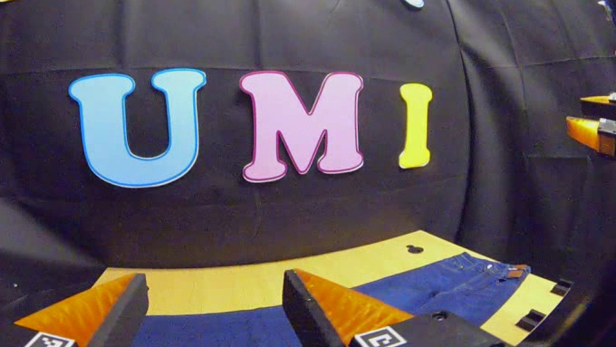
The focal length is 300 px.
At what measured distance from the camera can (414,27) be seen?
75.7 cm

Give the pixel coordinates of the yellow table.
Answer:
(228, 286)

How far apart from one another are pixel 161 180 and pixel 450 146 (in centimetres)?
86.7

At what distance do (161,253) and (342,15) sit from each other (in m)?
0.84

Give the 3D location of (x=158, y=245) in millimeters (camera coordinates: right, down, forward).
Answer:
(-348, 212, 617)

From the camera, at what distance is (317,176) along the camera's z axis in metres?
0.73

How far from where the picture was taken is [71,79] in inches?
16.82

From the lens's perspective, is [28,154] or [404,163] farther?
[404,163]

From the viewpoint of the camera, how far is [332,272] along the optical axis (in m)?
0.75

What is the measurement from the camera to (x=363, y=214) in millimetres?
805

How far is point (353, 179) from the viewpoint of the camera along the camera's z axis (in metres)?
0.77

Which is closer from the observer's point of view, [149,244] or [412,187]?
[149,244]

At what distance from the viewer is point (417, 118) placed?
2.672 feet

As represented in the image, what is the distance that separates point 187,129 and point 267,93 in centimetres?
20.0

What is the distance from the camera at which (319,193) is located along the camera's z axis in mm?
741

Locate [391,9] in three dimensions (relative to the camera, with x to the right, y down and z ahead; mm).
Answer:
(297, -523, 720)

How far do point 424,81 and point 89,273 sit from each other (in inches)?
44.40

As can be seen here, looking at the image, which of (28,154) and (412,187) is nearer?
(28,154)
